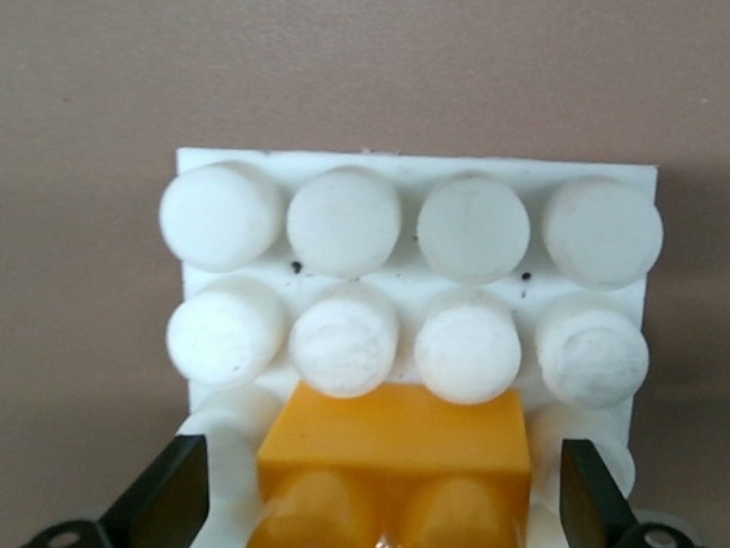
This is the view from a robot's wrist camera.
Q1. Current distance from fingertips to the yellow block at (x=392, y=457)?
A1. 2.8 cm.

